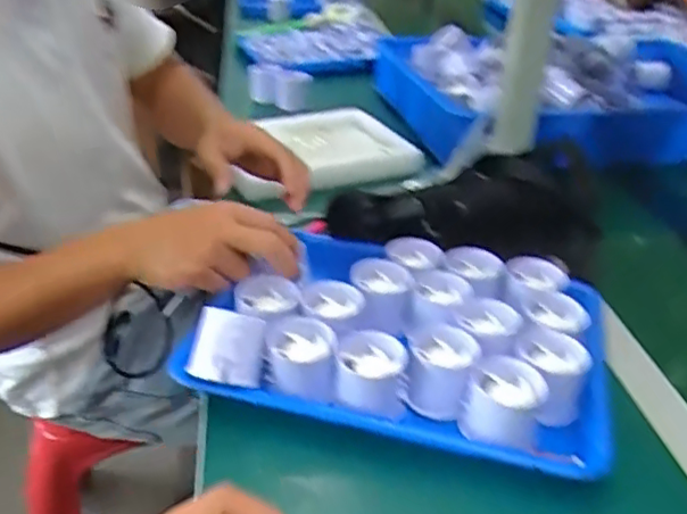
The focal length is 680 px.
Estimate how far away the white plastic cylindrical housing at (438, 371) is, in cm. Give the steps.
Endpoints: (442, 323), (442, 421)
True size ≈ 7.7 cm
Apparent size = 421 − 323 = 98 px
Distance from the camera = focal length × true size / apparent size = 680 × 7.7 / 98 = 53.4 cm
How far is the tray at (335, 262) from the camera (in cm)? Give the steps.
Endpoints: (170, 357), (613, 458)
True size ≈ 38.8 cm
Apparent size = √((613 − 170)² + (458 − 357)²) = 454 px
Distance from the camera = focal length × true size / apparent size = 680 × 38.8 / 454 = 58.1 cm
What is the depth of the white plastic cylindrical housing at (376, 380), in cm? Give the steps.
Endpoints: (373, 330), (374, 415)
True size ≈ 6.6 cm
Apparent size = √((374 − 373)² + (415 − 330)²) = 85 px
Distance from the camera = focal length × true size / apparent size = 680 × 6.6 / 85 = 52.8 cm
